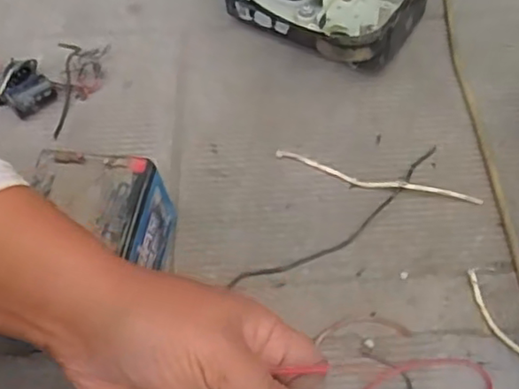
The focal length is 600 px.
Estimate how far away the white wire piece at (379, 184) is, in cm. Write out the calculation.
Opposite edges: (275, 155), (481, 204)
Actual size ~ 21.5 cm
Apparent size = sqrt((481 - 275)**2 + (204 - 155)**2) = 212 px
Depth = focal length * actual size / apparent size = 600 * 21.5 / 212 = 60.8 cm
